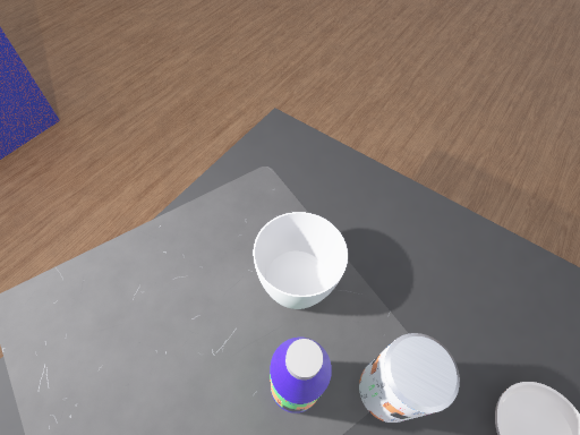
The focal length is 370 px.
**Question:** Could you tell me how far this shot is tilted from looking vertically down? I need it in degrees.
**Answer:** 32°.

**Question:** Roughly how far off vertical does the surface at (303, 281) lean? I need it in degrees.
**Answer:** 90°.

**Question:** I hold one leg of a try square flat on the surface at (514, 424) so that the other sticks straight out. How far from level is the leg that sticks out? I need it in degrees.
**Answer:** 90°.

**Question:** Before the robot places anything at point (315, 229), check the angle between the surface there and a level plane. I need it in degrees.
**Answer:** 83°.

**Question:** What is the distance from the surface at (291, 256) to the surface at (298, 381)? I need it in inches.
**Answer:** 8 in.

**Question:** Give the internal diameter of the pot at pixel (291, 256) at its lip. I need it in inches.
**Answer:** 4 in.

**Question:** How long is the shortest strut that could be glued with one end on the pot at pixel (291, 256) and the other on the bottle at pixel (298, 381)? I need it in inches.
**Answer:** 2 in.

